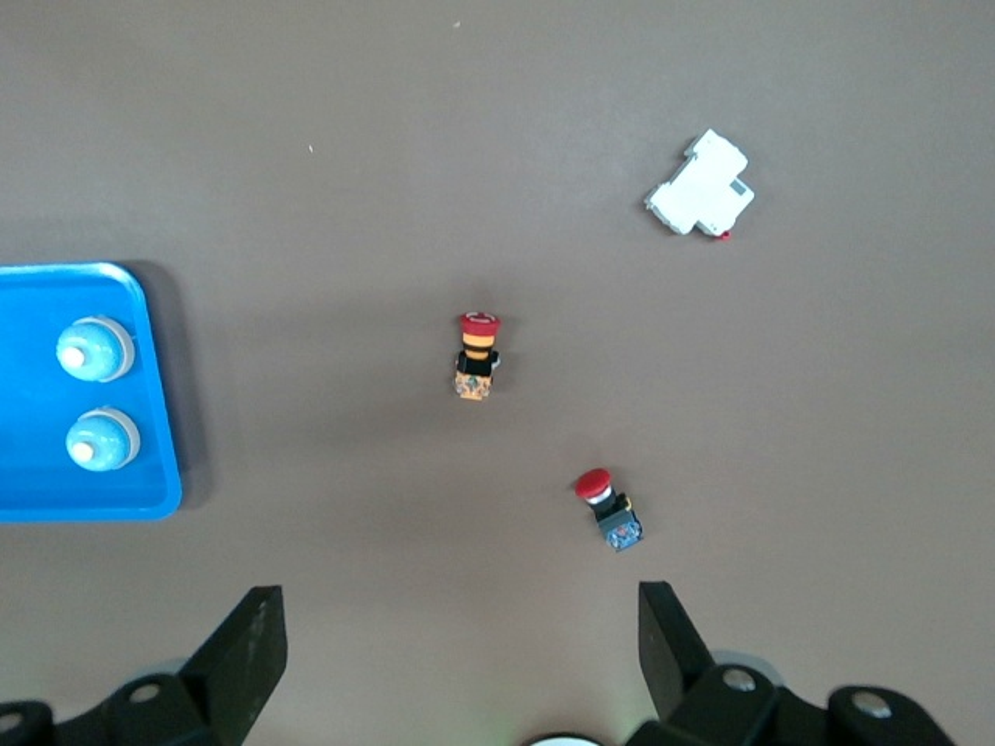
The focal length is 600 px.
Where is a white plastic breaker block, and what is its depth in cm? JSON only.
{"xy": [703, 185], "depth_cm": 50.2}
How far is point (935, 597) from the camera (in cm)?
62.0
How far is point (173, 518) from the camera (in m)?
0.651
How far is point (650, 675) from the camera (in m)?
0.135
